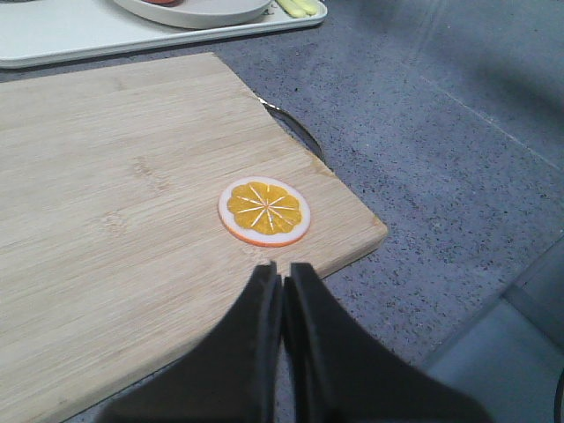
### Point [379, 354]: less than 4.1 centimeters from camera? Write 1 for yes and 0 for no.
0

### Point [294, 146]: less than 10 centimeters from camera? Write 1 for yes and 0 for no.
0

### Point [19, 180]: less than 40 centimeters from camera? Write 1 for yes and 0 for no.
1

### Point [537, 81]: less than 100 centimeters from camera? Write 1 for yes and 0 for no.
1

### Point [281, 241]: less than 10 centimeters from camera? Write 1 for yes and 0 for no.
0

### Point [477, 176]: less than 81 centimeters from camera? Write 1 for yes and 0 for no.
1

